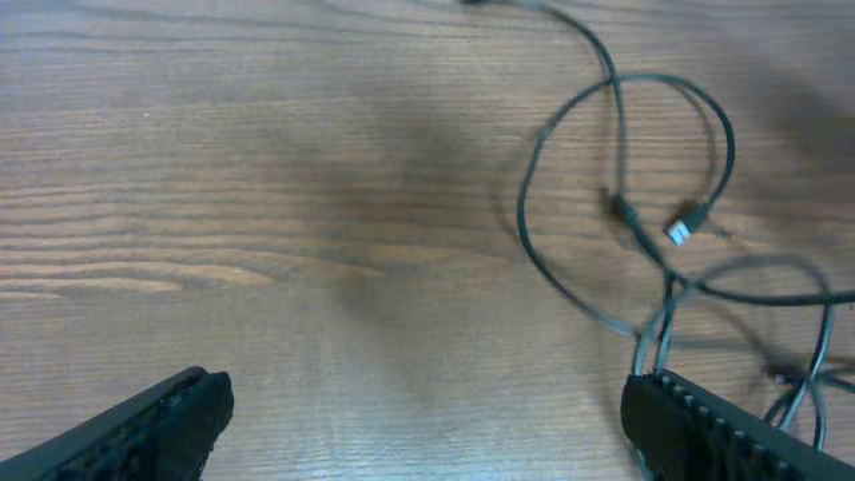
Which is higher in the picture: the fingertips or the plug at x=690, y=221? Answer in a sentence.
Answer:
In the picture, the plug at x=690, y=221 appears higher than the fingertips.
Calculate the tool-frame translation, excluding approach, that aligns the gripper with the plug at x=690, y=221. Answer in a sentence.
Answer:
Move 187mm to the right and 51mm down.
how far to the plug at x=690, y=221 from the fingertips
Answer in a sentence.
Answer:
The gap is 289mm.
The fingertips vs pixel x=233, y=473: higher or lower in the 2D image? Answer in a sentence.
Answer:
The fingertips are higher in the 2D image.
